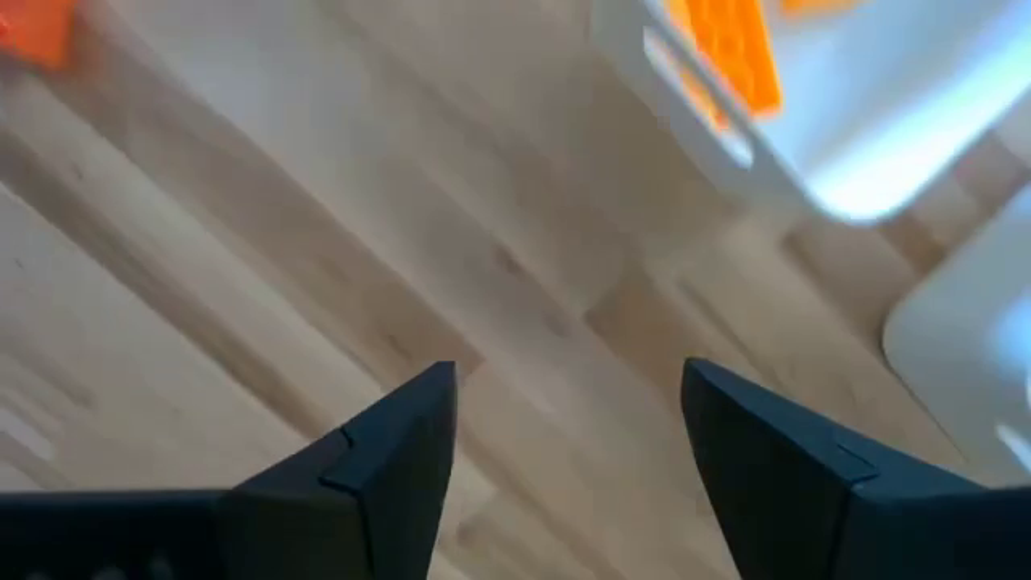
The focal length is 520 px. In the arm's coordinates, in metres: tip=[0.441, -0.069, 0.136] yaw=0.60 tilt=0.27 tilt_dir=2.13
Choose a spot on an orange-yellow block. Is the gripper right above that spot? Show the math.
Orange-yellow block: pixel (29, 45)
Where the gripper would land: (544, 303)
Gap right in the image ~ -0.215 m
Gap up in the image ~ 0.109 m
Image right, in the arm's axes = (cos(yaw), sin(yaw)) = (cos(0.60), sin(0.60)) = (0.825, 0.565)
Image up, in the arm's axes = (-sin(yaw), cos(yaw)) = (-0.565, 0.825)
Move = gap right * image right + gap up * image up = -0.215 * (0.825, 0.565) + 0.109 * (-0.565, 0.825) = (-0.239, -0.032) m
Target = tip + move = (0.441, -0.069) + (-0.239, -0.032) = (0.202, -0.101) m
Length of the move = sqrt((-0.239)**2 + (-0.032)**2) = 0.241 m
Lined up (within 0.02 m)? 0.241 >= 0.02, so no
